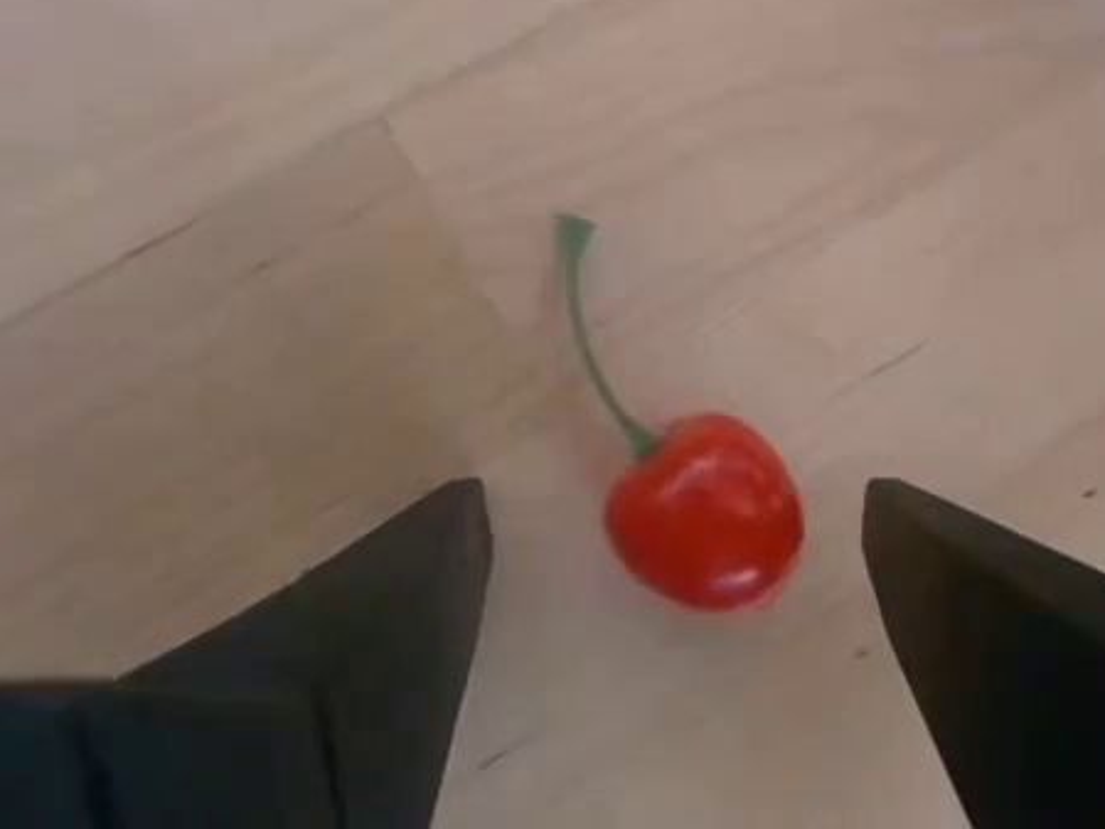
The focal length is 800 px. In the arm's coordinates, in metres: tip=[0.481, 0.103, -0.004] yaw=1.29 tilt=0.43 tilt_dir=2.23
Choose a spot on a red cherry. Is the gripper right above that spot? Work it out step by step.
Red cherry: at (707, 510)
Going straight down, the gripper lands at: (659, 517)
Error right in the picture ≈ 0.000 m
Error up in the picture ≈ 0.003 m
Picture right, in the arm's axes = (cos(yaw), sin(yaw)) = (cos(1.29), sin(1.29)) = (0.277, 0.961)
Picture up, in the arm's axes = (-sin(yaw), cos(yaw)) = (-0.961, 0.277)
Move = error right * picture right + error up * picture up = 0.000 * (0.277, 0.961) + 0.003 * (-0.961, 0.277) = (-0.003, 0.001) m
Goal = tip + move = (0.481, 0.103) + (-0.003, 0.001) = (0.478, 0.104) m
Distance to move = sqrt((-0.003)^2 + 0.001^2) = 0.003 m
Lined up (within 0.02 m)? 0.003 < 0.02, so yes
